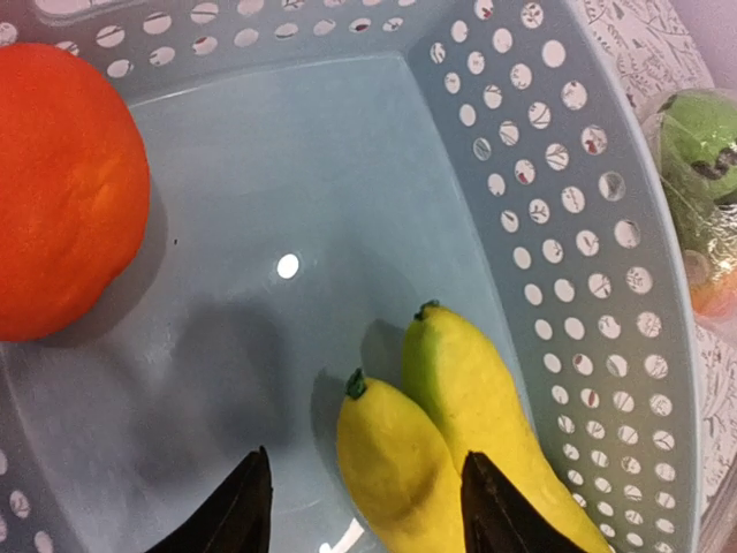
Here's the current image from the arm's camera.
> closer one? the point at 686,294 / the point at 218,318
the point at 686,294
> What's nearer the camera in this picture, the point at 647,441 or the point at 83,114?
the point at 83,114
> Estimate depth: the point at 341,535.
12.6 centimeters
